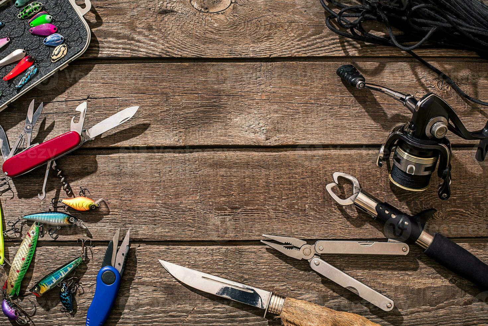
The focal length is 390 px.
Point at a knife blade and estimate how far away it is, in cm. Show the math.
Position in the image: (219, 286)
Edges: (159, 261), (268, 302)
Size in the image = sqrt((268 - 159)**2 + (302 - 261)**2) = 116 px
Real size ~ 12.4 cm
Depth = focal length * real size / size in the image = 390 * 12.4 / 116 = 41.7 cm
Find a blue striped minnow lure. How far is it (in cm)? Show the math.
Position in the image: (54, 219)
Edges: (22, 216), (82, 222)
Size in the image = sqrt((82 - 22)**2 + (222 - 216)**2) = 60 px
Real size ~ 6.6 cm
Depth = focal length * real size / size in the image = 390 * 6.6 / 60 = 42.9 cm
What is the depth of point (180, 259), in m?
0.427
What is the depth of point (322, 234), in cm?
43.1
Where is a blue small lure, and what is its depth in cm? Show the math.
Position in the image: (67, 296)
Edges: (67, 282), (67, 312)
Size in the image = 312 - 282 = 30 px
Real size ~ 3.2 cm
Depth = focal length * real size / size in the image = 390 * 3.2 / 30 = 41.6 cm
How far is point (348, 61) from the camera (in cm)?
45.0
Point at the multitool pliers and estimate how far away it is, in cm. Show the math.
Position in the image: (340, 248)
Edges: (262, 240), (393, 301)
Size in the image = sqrt((393 - 262)**2 + (301 - 240)**2) = 145 px
Real size ~ 15.4 cm
Depth = focal length * real size / size in the image = 390 * 15.4 / 145 = 41.4 cm
